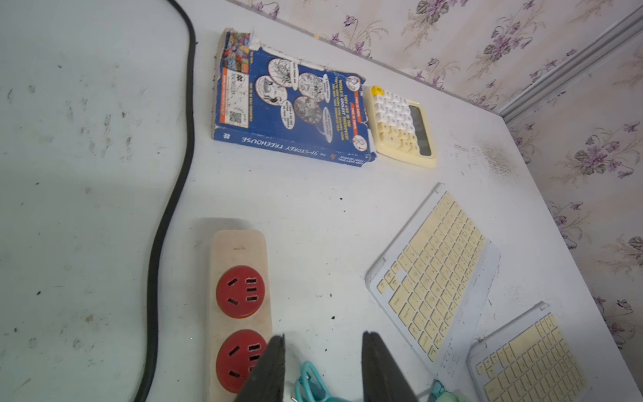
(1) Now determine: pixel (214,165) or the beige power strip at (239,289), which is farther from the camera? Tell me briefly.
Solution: My answer is pixel (214,165).
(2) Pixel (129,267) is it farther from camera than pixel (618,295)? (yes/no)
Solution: no
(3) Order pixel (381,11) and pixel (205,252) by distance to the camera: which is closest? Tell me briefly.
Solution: It's pixel (205,252).
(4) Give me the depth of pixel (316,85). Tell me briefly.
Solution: About 34.0 cm.
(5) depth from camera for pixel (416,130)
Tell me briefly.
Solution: Around 42.2 cm.
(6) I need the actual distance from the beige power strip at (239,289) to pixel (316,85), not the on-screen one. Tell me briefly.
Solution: Around 25.6 cm, point to point.
